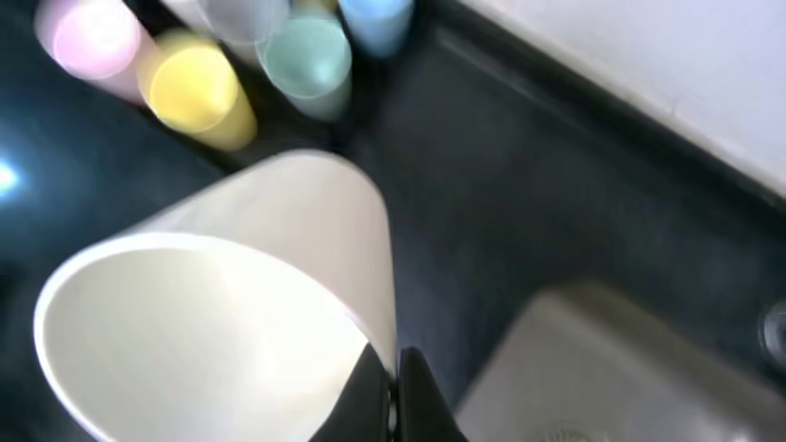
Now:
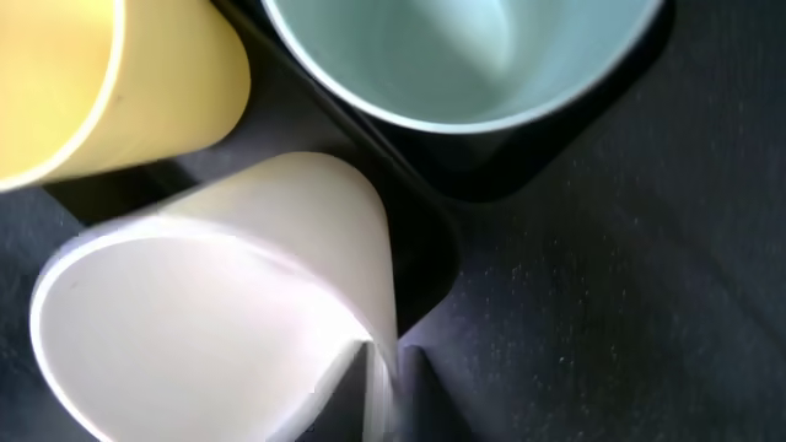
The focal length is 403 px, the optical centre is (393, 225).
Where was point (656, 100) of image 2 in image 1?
[406, 52]
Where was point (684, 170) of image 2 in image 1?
[426, 76]
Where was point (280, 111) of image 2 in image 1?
[250, 85]
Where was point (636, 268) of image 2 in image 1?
[421, 122]
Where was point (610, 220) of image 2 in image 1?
[402, 103]
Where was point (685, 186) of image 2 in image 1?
[429, 82]
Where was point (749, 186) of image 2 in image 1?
[455, 78]
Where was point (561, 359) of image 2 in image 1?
[401, 173]
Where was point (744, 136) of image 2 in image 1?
[445, 59]
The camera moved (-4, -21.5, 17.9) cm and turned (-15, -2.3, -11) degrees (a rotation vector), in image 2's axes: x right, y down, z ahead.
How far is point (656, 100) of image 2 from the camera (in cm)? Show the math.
In image 1: (406, 52)
Lens distortion: small
Without the rotation = (406, 52) rotated by (15, 2.3, 11) degrees = (476, -84)
Parallax in y = -84 - 100 = -184 px
Pixels from centre = -84 - 225 = -309 px
Depth = (focal length * move down - pixels from centre * move ahead) / parallax = (403 * (-21.5) - (-309) * 17.9) / (-184) = (-8664.5 - (-5531.1)) / (-184) = -3133.4 / (-184) = 17.0 cm
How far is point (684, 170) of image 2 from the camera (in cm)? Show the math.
In image 1: (426, 76)
Lens distortion: small
Without the rotation = (426, 76) rotated by (15, 2.3, 11) degrees = (492, -48)
Parallax in y = -48 - 170 = -218 px
Pixels from centre = -48 - 225 = -273 px
Depth = (focal length * move down - pixels from centre * move ahead) / parallax = (403 * (-21.5) - (-273) * 17.9) / (-218) = (-8664.5 - (-4886.7)) / (-218) = -3777.8 / (-218) = 17.3 cm
